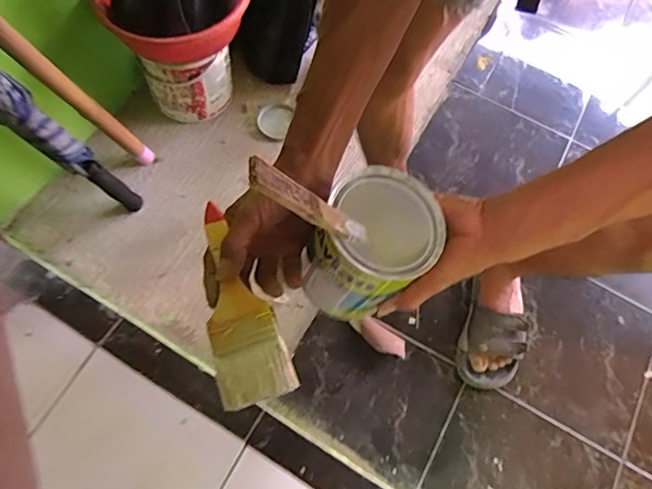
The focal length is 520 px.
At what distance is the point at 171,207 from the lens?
1.031 metres

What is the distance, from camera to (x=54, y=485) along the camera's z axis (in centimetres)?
79.9

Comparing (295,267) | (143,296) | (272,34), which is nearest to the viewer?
(295,267)

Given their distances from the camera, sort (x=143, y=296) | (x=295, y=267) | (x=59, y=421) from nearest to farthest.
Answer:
1. (x=295, y=267)
2. (x=59, y=421)
3. (x=143, y=296)

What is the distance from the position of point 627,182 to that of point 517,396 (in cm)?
65.9

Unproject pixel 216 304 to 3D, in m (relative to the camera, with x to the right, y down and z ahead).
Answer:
(-0.093, 0.050, 0.436)

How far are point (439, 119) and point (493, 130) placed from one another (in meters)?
0.128

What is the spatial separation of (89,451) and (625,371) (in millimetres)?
965

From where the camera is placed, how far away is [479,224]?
0.450m

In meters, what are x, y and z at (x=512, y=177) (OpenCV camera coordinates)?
(0.405, -0.146, 1.130)

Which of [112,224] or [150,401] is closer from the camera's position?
[150,401]

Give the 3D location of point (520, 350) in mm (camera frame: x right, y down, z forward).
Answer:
(348, 190, 930)

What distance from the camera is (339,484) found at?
0.843 m

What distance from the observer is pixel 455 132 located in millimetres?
1153

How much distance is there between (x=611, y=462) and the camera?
91.6cm

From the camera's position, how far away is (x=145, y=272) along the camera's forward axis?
969 mm

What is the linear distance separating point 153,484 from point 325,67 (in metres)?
0.709

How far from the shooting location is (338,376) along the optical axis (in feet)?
3.043

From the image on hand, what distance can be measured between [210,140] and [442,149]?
499 mm

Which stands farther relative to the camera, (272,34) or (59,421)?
(272,34)

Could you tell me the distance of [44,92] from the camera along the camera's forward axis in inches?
37.66

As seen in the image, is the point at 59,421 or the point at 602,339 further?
the point at 602,339

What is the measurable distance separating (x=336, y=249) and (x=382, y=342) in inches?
22.29
